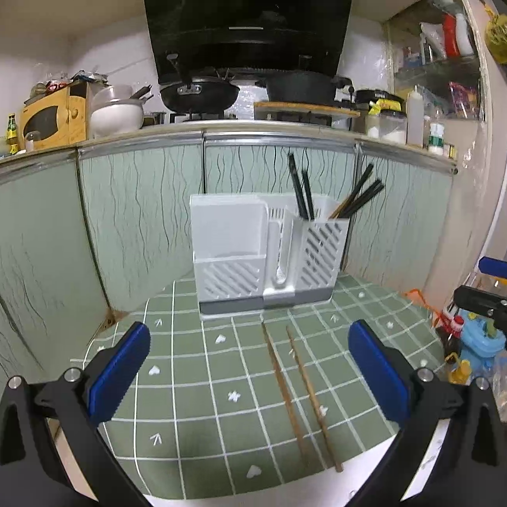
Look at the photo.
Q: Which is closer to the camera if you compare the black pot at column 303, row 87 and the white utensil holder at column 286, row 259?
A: The white utensil holder
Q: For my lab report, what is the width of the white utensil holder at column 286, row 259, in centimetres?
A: Roughly 23.8 centimetres
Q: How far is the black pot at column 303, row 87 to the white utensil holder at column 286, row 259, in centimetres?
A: Roughly 73.8 centimetres
